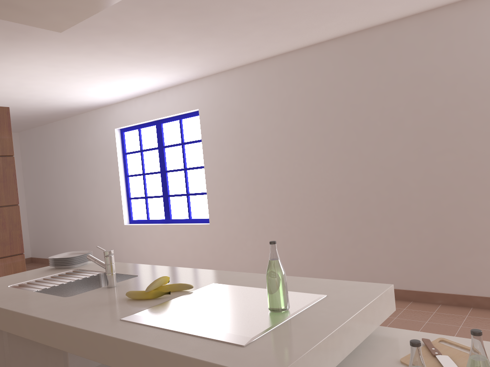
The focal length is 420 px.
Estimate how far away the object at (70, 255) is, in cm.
268.0
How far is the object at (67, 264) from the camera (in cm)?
268.0
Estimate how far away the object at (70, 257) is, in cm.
268.0
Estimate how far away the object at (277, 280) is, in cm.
140.4
